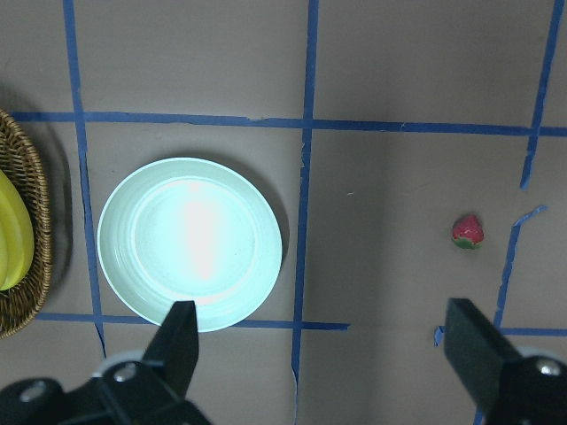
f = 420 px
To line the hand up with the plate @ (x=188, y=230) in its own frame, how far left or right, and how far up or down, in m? left 0.131 m; down 0.045 m
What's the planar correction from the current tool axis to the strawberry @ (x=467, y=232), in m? right 0.168 m; down 0.042 m
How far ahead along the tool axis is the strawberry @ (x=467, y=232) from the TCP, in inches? 11.0 in
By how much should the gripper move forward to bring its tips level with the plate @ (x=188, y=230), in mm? 293 mm
